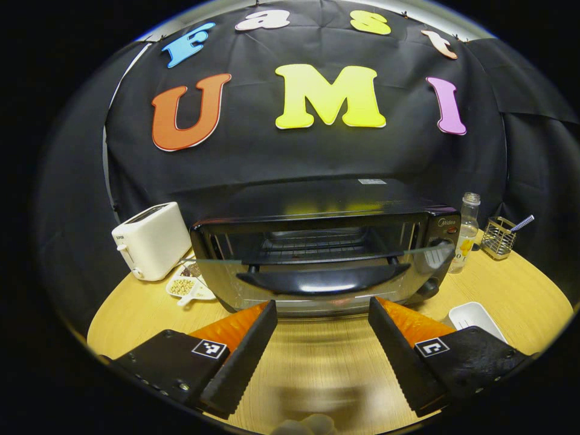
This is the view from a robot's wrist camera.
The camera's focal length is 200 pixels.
(1) closest to cam between point (x=467, y=328) and point (x=247, y=231)?
Solution: Point (x=467, y=328).
(2) Point (x=331, y=81) — depth?
Solution: 0.428 meters.
(3) Of point (x=366, y=203) and point (x=341, y=248), which is a longer way from the camera?
Solution: Point (x=341, y=248).
(4) From the camera, how far is point (x=219, y=346)?
Solution: 0.070 meters.
(5) Checking: how far is point (x=403, y=345) from my camera right now?
Solution: 0.063 meters.
(6) What's the as-the-crow-flies distance from point (x=467, y=328) to point (x=403, y=345)?
Solution: 0.038 meters.
